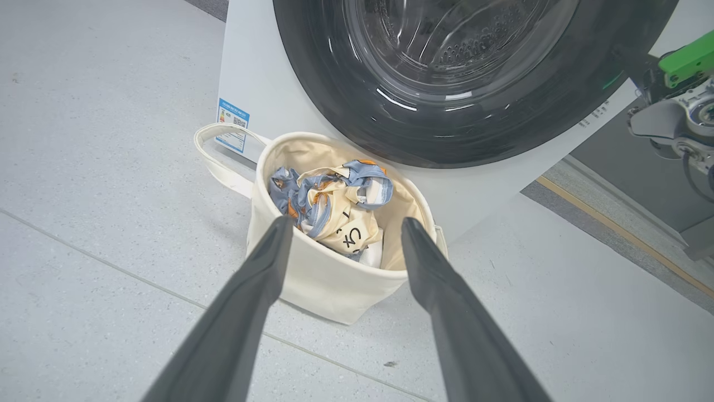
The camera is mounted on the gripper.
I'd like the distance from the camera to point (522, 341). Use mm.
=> Depth: 663 mm.
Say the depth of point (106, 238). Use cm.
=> 44.6 cm.
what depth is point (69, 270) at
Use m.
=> Estimated at 0.398 m.
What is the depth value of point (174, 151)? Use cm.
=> That's 60.7 cm.
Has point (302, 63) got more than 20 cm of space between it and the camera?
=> yes
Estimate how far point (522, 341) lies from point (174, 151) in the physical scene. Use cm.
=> Roughly 94.7 cm.
